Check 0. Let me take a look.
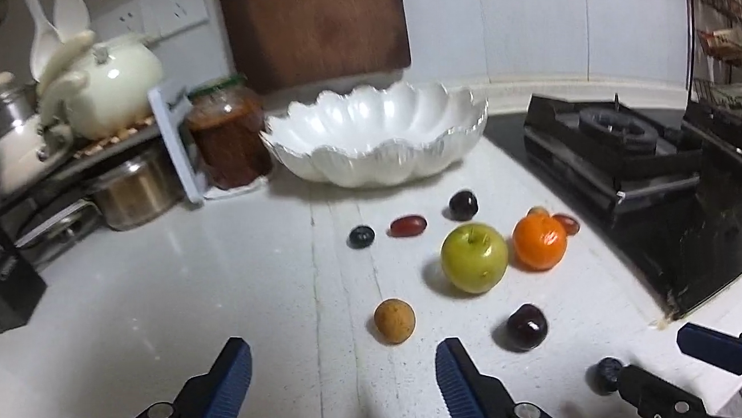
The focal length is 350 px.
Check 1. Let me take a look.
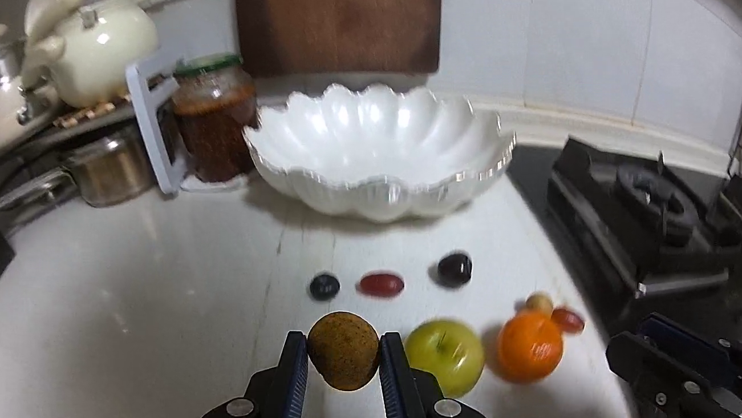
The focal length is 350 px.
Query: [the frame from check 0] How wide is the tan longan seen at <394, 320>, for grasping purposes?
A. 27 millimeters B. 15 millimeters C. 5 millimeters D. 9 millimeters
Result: A.
